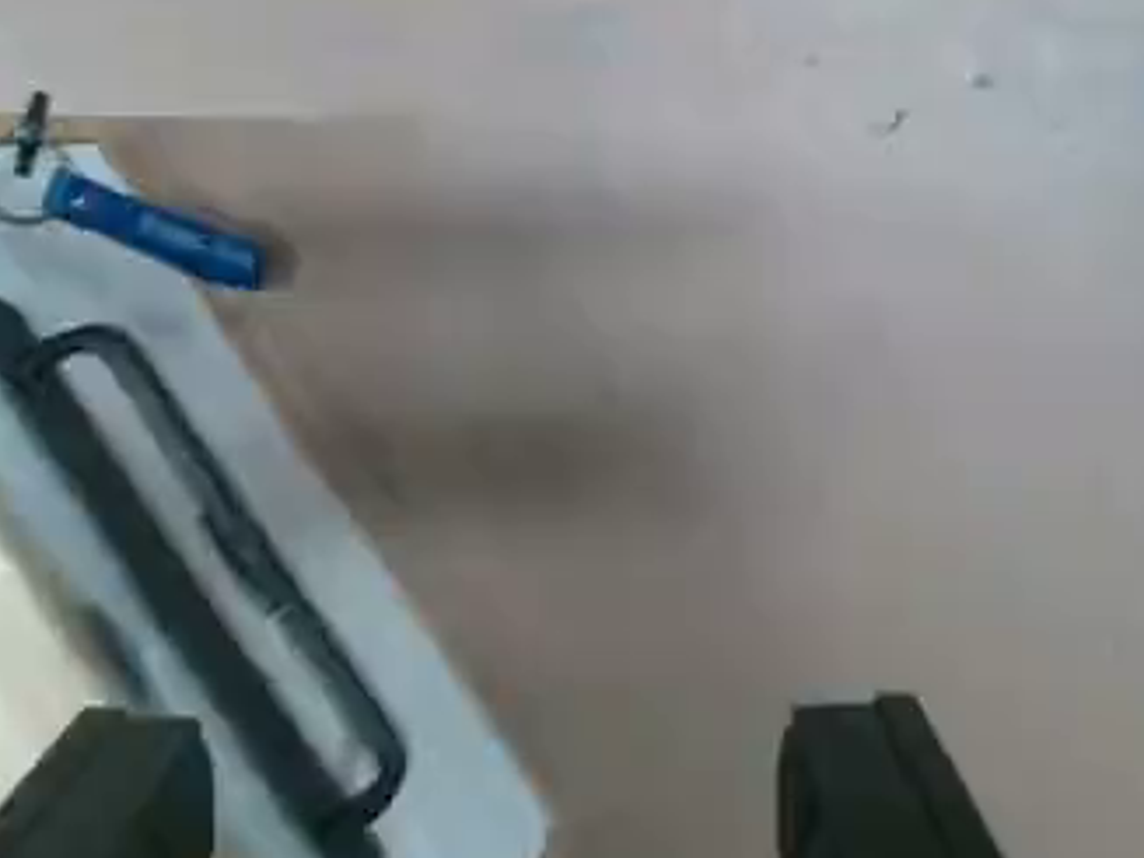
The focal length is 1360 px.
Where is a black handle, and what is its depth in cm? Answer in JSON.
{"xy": [337, 817], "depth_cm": 38.6}
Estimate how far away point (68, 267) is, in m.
0.446
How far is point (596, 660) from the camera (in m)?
0.543
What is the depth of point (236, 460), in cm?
47.4
